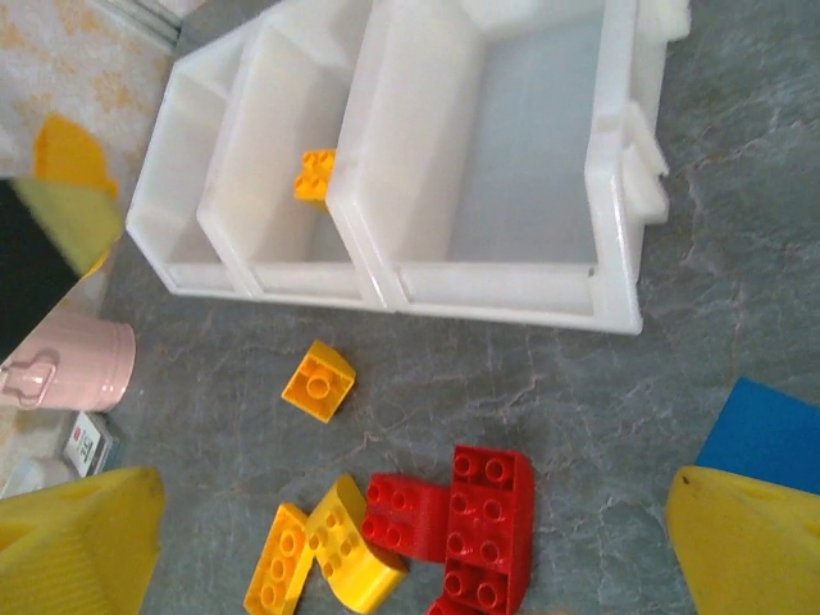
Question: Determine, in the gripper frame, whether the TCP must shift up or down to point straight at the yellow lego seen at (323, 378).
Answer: down

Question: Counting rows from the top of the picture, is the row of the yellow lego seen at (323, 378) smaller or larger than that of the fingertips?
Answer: smaller

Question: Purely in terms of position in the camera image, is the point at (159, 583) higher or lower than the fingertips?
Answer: lower

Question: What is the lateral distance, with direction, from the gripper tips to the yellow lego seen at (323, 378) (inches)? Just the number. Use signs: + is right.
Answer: -2.1

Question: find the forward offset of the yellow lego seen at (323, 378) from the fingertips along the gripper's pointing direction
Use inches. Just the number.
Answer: 6.9

